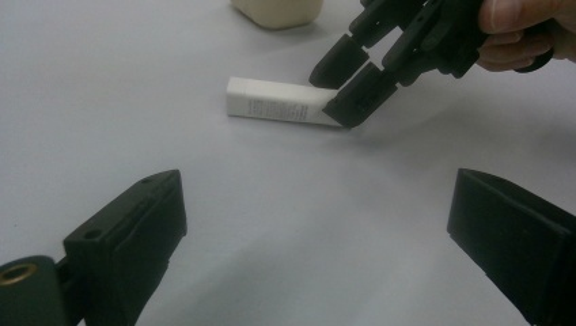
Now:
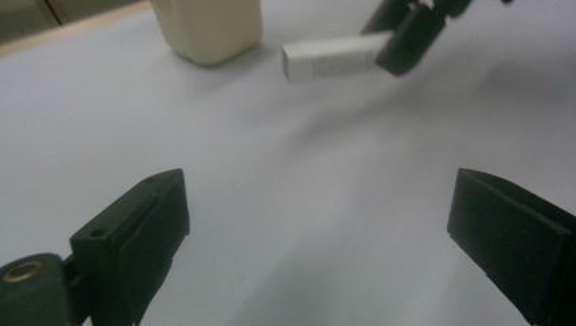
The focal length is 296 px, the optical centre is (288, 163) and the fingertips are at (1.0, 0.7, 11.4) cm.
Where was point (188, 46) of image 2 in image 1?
[251, 5]
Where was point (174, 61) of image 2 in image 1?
[233, 16]
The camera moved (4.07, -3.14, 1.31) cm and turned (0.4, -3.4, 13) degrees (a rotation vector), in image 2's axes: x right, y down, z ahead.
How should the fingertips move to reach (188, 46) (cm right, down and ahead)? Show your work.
Same point in image 1: (251, 5)
Lens distortion: small
Without the rotation = (251, 5) rotated by (-0.4, 3.4, -13) degrees = (235, 19)
Parallax in x = 235 - 188 = 47 px
Pixels from centre = 235 - 288 = -53 px
Depth = (focal length · move right - pixels from centre · move ahead) / parallax = (296 · 4.07 - (-53) · 1.31) / 47 = (1204.72 - (-69.43)) / 47 = 1274.15 / 47 = 27.1 cm
Right of the camera = (x - centre x) · depth / focal length = (188 - 288) · 27.1 / 296 = -9.2 cm
Down from the camera = (y - centre y) · depth / focal length = (46 - 163) · 27.1 / 296 = -10.7 cm
Offset = (right, down, depth) - fingertips = (-9.2, -10.7, 27.1) - (1.0, 0.7, 11.4) = (-10.2, -11.4, 15.7) cm
If I closed now, would that point be between the fingertips? no
